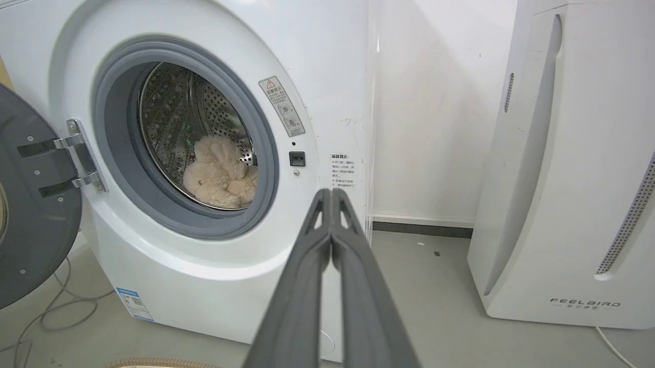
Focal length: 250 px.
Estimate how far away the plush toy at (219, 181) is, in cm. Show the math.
Real size ~ 15.3 cm
Endpoints: (211, 204), (234, 143)
Apparent size = sqrt((234 - 211)**2 + (204 - 143)**2) = 65 px
Distance = focal length * real size / apparent size = 250 * 15.3 / 65 = 58.8 cm
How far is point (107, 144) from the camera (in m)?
0.43
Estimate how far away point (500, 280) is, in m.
0.57
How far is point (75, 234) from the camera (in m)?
0.46
